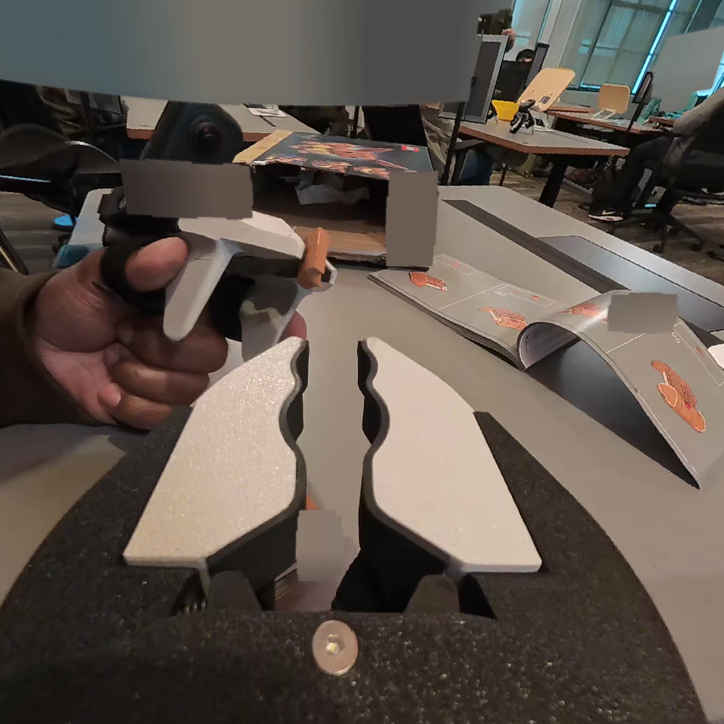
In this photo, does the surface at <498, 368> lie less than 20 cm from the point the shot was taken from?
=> No.
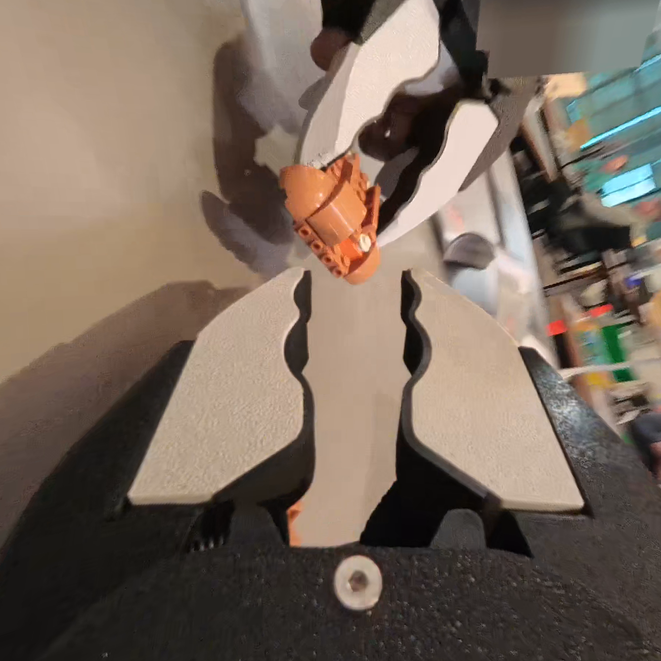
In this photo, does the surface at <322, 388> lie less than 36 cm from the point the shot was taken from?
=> Yes.
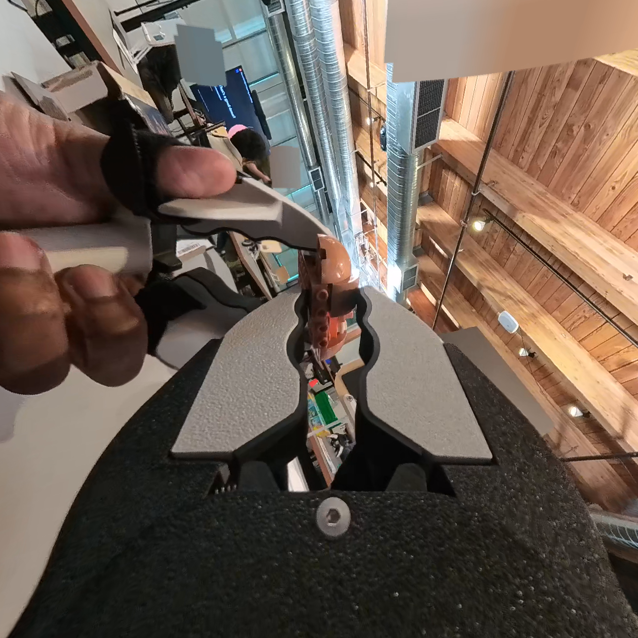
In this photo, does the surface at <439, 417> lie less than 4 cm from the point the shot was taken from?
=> No.
